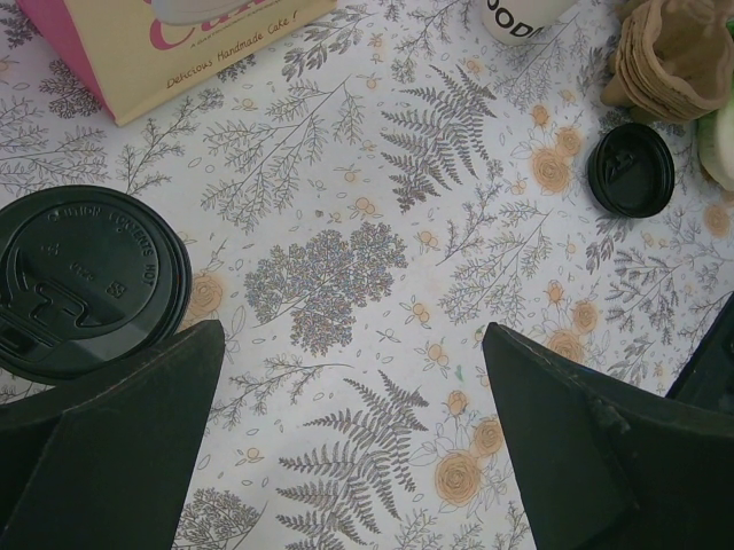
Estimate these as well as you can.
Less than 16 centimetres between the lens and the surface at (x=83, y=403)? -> Yes.
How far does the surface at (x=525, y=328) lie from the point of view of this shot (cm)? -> Around 39.0 centimetres.
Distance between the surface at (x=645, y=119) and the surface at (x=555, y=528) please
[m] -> Around 0.492 metres.
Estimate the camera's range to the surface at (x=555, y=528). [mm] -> Around 98 millimetres.
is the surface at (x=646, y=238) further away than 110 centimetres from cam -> No.
